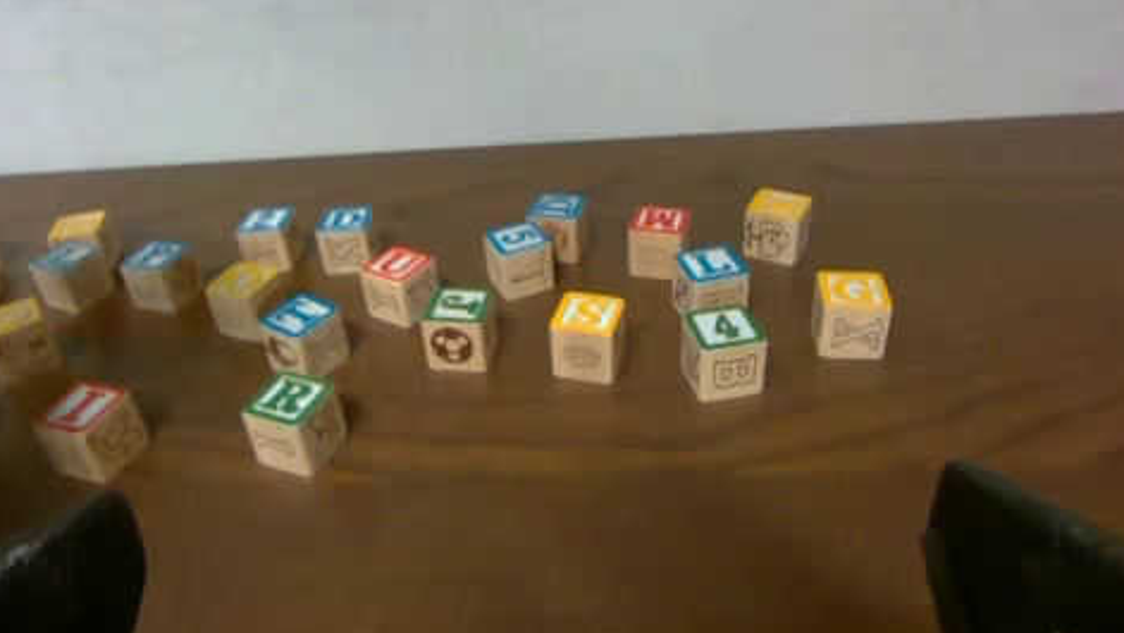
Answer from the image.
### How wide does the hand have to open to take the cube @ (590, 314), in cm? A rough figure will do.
3

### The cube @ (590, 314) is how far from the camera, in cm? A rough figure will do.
36

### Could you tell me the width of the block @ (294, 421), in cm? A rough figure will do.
4

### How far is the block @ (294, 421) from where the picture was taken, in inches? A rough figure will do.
12

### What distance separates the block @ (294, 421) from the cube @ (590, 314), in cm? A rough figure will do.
14

